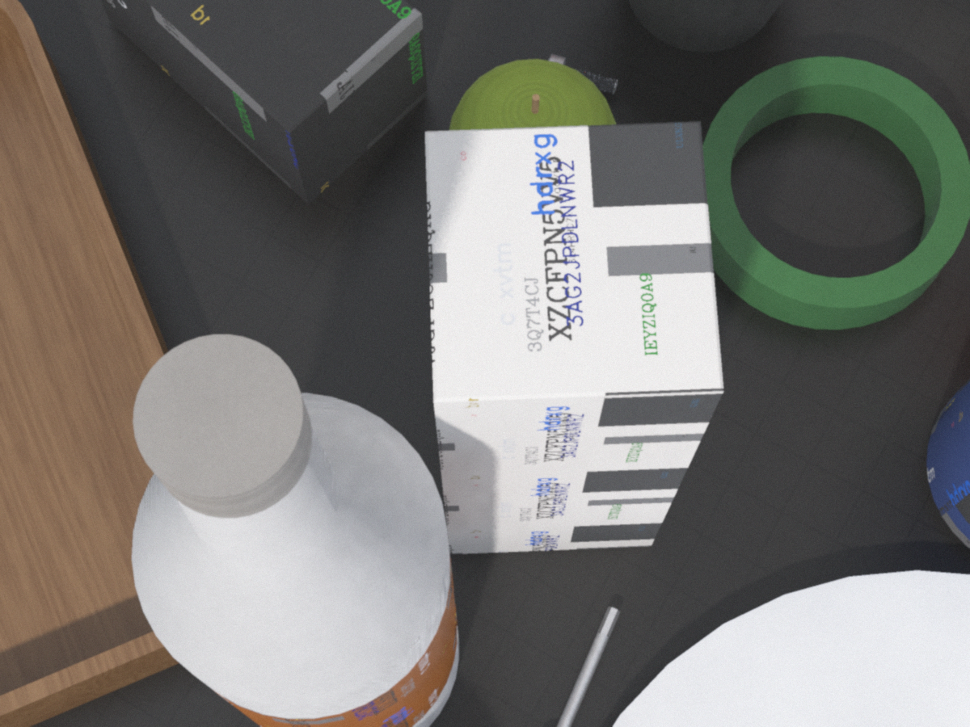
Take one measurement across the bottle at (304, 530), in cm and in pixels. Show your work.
Real size ≈ 7.4 cm
Edge pixels: (133, 530), (446, 530)
Size in pixels = 446 − 133 = 313 px
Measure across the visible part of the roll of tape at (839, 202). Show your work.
Real size ≈ 10.1 cm
Edge pixels: (827, 56), (850, 327)
Size in pixels = √((850 − 827)² + (327 − 56)²) = 272 px
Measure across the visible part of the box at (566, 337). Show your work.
Real size ≈ 7.0 cm
Edge pixels: (432, 343), (718, 332)
Size in pixels = √((718 − 432)² + (343 − 332)²) = 286 px
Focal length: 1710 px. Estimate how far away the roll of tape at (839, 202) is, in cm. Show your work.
Distance = focal length × real size ÷ size in pixels = 1710 × 10.1 ÷ 272 = 63.5 cm
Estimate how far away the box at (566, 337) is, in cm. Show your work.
Distance = focal length × real size ÷ size in pixels = 1710 × 7.0 ÷ 286 = 41.9 cm
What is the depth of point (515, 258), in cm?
42.5
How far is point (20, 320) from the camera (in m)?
0.621
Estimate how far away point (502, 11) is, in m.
0.662
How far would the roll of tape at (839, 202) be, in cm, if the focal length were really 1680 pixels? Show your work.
Distance = focal length × real size ÷ size in pixels = 1680 × 10.1 ÷ 272 = 62.4 cm
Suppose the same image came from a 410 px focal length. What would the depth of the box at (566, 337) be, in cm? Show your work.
Distance = focal length × real size ÷ size in pixels = 410 × 7.0 ÷ 286 = 10.0 cm
